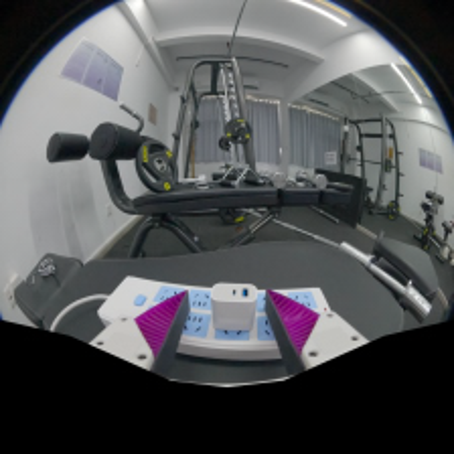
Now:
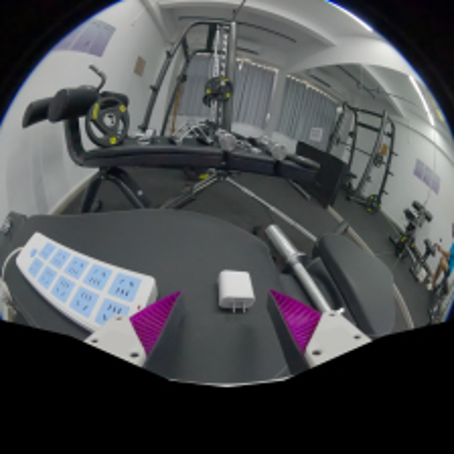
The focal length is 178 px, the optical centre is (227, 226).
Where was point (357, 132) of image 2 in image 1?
[363, 144]
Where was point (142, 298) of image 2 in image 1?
[321, 301]
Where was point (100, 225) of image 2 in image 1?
[216, 262]
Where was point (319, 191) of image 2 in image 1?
[345, 212]
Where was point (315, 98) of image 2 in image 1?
[318, 121]
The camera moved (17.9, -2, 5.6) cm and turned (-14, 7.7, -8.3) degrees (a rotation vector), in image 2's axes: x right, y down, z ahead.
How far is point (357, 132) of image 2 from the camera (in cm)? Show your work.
In image 1: (363, 144)
Lens distortion: too large to triangulate
Estimated depth ≈ 343.5 cm
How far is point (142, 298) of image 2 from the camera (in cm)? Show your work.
In image 1: (321, 301)
Lens distortion: too large to triangulate
Estimated depth ≈ 17.1 cm
